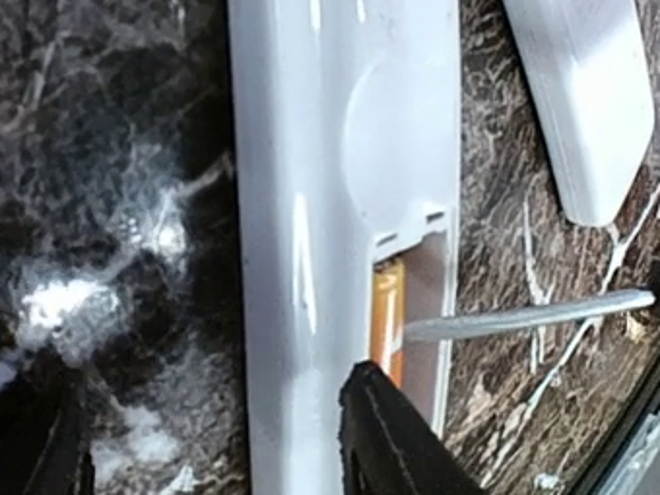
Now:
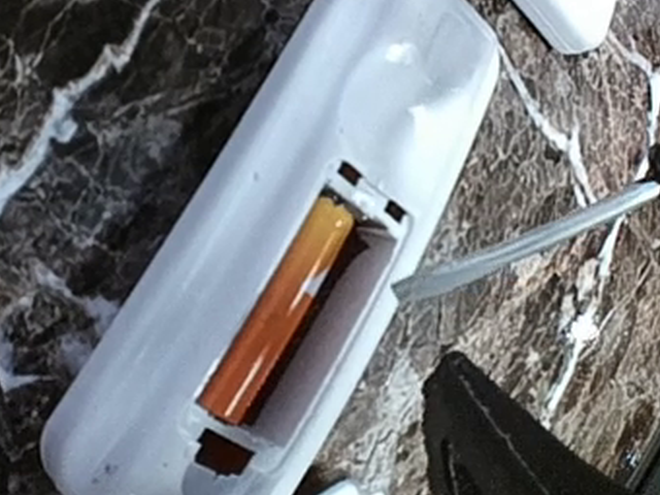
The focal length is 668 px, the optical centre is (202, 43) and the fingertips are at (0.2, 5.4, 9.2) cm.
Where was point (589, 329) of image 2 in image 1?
[499, 463]
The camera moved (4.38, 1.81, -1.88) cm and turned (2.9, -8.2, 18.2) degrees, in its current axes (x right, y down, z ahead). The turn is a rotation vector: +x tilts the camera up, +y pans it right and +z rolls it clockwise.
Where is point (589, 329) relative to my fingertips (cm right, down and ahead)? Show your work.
Same point in image 1: (499, 463)
Lens distortion: too large to triangulate
Estimated depth ~ 17.4 cm
Right of the camera ~ 12.3 cm
Down from the camera ~ 9.1 cm
From the fingertips = (right, down, depth) - fingertips = (12.3, 9.1, 17.4) - (0.2, 5.4, 9.2) = (12.1, 3.7, 8.2) cm
Is that point where the fingertips would close? no
